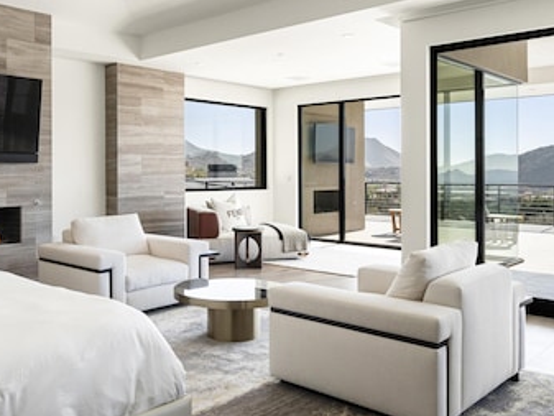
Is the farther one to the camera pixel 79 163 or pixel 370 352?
pixel 79 163

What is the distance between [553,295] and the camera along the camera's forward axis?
17.1ft

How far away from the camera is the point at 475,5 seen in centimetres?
514

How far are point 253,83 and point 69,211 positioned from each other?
3.88 metres

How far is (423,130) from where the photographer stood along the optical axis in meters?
5.58

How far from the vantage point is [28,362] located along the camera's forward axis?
2098 millimetres

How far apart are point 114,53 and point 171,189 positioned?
6.50ft

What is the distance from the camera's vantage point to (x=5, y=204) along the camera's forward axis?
5.79 m

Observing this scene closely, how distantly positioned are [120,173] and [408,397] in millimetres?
5263

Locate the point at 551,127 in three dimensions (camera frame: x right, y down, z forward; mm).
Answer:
(2361, -708, 5122)

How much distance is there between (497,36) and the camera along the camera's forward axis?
5.14 meters

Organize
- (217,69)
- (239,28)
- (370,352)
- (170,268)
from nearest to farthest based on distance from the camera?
1. (370,352)
2. (170,268)
3. (239,28)
4. (217,69)

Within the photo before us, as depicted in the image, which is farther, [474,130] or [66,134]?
[66,134]

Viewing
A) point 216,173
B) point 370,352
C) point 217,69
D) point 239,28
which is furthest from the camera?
point 216,173

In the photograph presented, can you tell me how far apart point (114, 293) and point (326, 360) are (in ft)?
7.10

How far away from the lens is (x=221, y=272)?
7.16 m

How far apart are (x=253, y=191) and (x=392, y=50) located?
3973mm

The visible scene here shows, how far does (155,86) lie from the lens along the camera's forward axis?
7.62 m

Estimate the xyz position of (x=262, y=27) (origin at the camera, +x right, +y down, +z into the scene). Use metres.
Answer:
(-0.16, -1.89, 5.91)

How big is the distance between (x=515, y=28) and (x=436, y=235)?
1998 millimetres

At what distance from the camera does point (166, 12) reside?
251 inches

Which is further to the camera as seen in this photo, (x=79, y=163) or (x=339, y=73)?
(x=339, y=73)

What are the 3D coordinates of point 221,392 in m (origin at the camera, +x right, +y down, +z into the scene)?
(-0.32, 1.02, 3.31)
